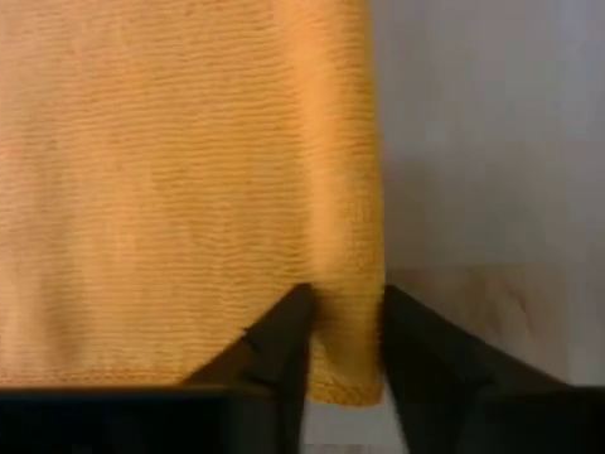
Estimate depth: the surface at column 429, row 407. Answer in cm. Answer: ~6.7 cm
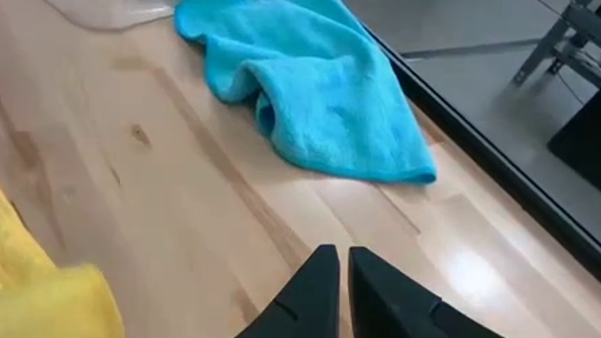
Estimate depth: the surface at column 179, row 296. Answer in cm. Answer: ~23.1 cm
